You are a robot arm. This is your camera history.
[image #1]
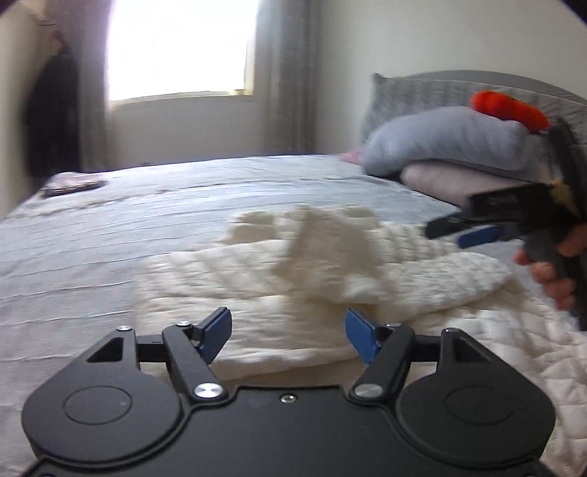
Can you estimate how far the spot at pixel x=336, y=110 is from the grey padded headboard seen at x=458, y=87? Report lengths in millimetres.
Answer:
1324 millimetres.
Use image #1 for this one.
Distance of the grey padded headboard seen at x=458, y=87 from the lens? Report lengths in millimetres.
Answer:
1094 millimetres.
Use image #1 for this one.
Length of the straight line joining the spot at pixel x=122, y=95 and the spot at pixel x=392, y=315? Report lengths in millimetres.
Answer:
2718 millimetres.
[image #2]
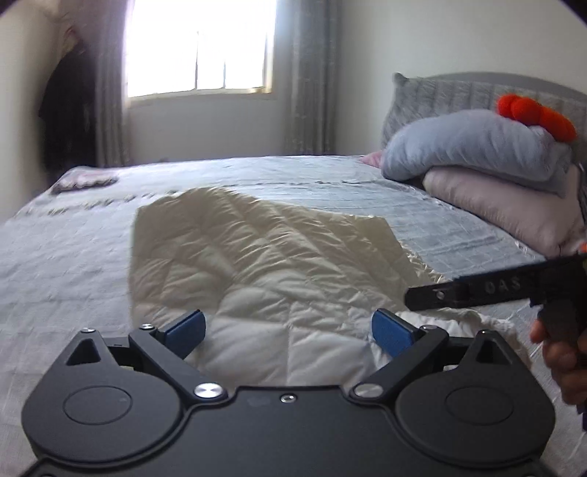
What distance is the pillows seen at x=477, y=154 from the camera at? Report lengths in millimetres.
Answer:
624 millimetres.
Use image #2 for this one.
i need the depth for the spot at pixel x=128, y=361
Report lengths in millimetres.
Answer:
82 millimetres.
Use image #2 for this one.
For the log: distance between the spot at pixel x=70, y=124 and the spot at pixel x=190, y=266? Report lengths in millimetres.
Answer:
2276 millimetres.
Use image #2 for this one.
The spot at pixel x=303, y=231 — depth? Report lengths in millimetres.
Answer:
204 millimetres.
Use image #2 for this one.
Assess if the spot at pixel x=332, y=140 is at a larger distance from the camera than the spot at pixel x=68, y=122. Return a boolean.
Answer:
True
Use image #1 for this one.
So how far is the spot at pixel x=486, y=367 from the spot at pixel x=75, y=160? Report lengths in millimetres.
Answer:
2531 millimetres.
